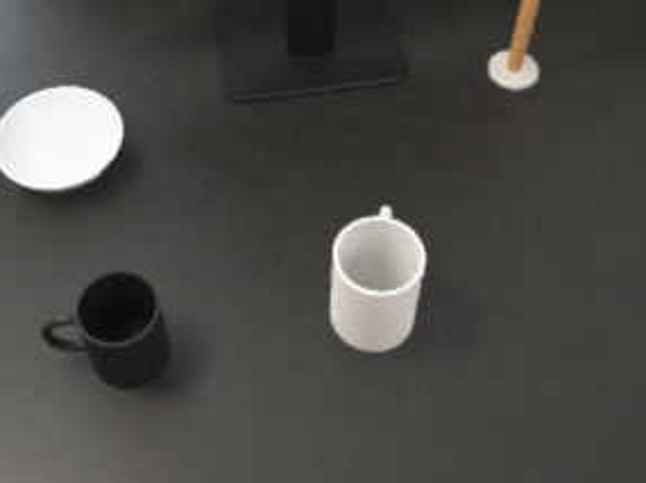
> how far away is the spot at pixel (62, 350) from the bowl seen at (57, 139)
Roughly is fine.
274 millimetres
> how far away is the spot at pixel (223, 441) from the mug seen at (116, 318)
Roughly is fine.
161 millimetres
> how far away is the spot at pixel (400, 268) from the spot at pixel (438, 132)
Roughly is fine.
211 millimetres
